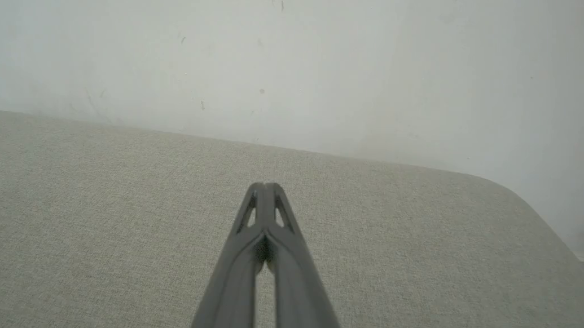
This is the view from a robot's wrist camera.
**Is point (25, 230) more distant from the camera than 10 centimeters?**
Yes.

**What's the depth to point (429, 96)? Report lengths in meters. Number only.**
0.52

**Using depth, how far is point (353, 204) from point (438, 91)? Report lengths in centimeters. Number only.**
30

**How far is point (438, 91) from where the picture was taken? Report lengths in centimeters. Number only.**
51

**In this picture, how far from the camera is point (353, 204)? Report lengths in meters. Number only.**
0.34

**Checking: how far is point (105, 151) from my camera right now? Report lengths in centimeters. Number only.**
38

